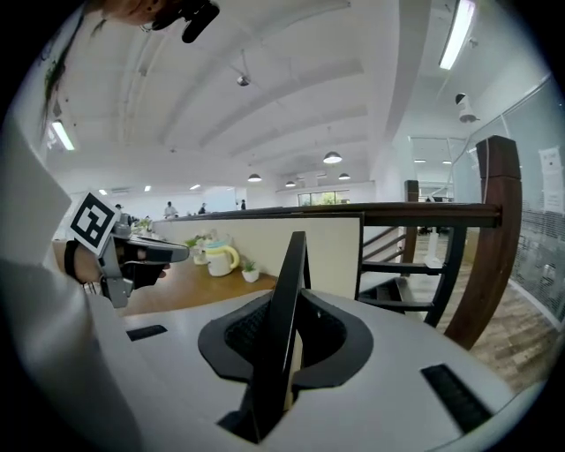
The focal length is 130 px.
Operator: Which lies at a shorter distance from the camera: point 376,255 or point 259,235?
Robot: Point 259,235.
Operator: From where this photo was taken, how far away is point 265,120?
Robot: 3.50m.
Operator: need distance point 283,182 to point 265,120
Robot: 3.41m.
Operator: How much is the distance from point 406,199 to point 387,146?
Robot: 1.84m.
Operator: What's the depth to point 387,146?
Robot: 2.33m.
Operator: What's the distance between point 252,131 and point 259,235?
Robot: 4.83m.
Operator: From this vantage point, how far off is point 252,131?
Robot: 3.98m.
